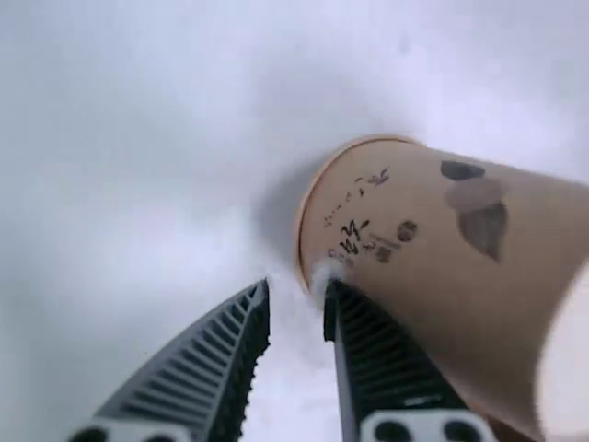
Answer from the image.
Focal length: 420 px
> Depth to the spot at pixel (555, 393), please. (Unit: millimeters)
84
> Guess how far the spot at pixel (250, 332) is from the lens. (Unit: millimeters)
113
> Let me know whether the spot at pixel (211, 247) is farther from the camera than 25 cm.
no
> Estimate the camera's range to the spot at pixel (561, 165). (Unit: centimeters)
16.5
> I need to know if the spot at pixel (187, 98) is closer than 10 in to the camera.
yes
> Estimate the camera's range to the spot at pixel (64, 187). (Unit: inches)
6.2
